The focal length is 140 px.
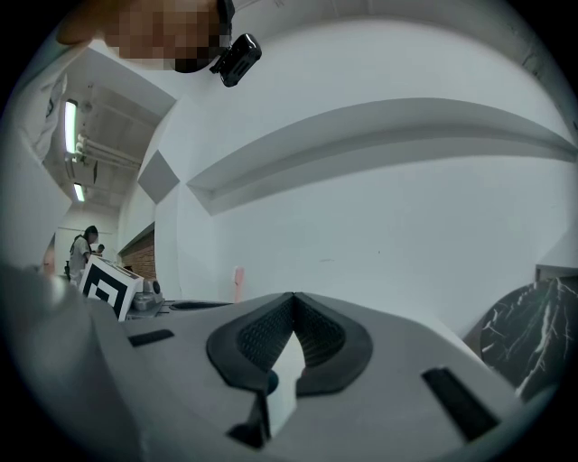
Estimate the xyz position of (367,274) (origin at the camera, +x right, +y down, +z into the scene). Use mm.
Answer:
(241, 145, 397)

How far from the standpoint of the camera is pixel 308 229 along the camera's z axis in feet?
1.57

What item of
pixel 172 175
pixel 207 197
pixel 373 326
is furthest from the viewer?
pixel 207 197

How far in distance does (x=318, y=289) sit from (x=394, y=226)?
329 mm

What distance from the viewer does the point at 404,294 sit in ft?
1.13

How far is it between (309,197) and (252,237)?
0.940ft

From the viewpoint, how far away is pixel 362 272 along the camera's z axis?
0.40m

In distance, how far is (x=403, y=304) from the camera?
0.34 metres

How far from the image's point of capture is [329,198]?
458 millimetres

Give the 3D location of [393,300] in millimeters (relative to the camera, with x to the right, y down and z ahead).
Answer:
(330, 233, 356)

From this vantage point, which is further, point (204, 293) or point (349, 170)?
point (204, 293)

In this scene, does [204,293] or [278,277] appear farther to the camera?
[204,293]

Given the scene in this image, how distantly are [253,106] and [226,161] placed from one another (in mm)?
256

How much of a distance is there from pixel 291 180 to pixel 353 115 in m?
0.32

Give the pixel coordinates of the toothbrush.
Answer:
(238, 282)

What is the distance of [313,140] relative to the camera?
0.44m

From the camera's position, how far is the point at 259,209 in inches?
21.93

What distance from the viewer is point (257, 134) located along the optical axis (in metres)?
0.40
